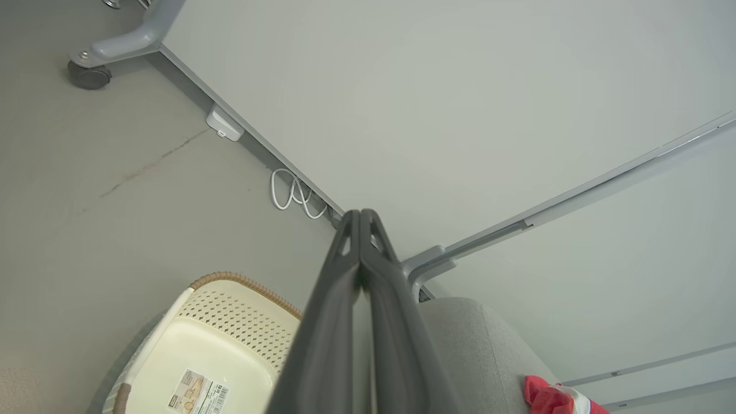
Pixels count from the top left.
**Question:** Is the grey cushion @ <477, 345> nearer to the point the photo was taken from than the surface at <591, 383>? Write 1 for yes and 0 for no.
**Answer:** 1

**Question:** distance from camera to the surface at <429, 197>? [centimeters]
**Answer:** The camera is 80.7 centimeters from the surface at <429, 197>.

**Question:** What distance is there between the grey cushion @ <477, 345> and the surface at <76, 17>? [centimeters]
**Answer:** 110.4 centimeters

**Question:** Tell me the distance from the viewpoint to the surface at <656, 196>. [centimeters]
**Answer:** Somewhere near 72.0 centimeters.

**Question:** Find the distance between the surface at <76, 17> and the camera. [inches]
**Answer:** About 22.1 inches.

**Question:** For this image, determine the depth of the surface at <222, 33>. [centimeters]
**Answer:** I'd say 59.8 centimeters.

